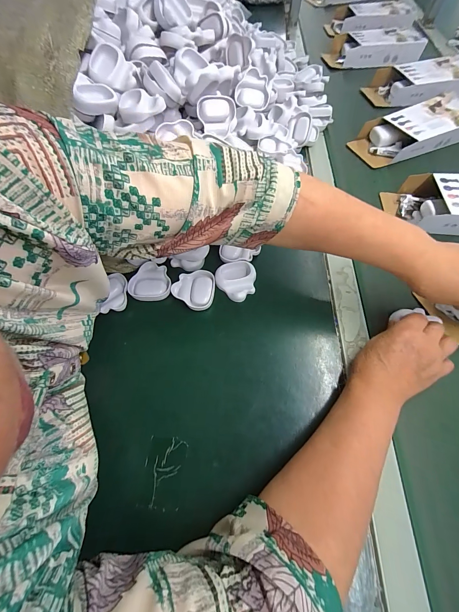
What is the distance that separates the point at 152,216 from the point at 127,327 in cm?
20.6

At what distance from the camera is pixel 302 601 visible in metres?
0.199

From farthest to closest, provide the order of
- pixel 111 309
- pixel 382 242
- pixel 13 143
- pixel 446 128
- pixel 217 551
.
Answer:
pixel 446 128 > pixel 111 309 > pixel 382 242 > pixel 217 551 > pixel 13 143

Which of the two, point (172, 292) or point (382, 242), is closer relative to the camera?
point (382, 242)

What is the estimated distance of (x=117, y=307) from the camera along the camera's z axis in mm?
386

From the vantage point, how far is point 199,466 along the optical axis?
1.014ft

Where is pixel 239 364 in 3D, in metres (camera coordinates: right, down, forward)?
(0.013, 0.078, 0.366)

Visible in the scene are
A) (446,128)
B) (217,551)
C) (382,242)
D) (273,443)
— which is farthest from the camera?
(446,128)

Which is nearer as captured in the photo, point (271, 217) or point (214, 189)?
point (214, 189)

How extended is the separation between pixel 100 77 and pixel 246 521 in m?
0.543

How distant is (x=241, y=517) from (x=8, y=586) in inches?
7.01

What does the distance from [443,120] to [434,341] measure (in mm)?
489

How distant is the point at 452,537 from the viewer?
0.944 feet

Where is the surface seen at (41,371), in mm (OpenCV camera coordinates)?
(-170, 58, 237)

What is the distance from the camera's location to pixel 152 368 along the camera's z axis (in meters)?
0.365

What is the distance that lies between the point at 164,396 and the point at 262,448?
134mm

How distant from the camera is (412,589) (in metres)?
0.266

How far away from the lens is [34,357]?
0.722ft

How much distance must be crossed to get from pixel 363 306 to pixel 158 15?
572 mm

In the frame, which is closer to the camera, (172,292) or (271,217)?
(271,217)

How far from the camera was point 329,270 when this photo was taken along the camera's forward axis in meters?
0.425

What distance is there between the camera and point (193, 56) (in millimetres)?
402

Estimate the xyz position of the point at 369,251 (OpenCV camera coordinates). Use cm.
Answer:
(14.7, -6.0, 28.5)
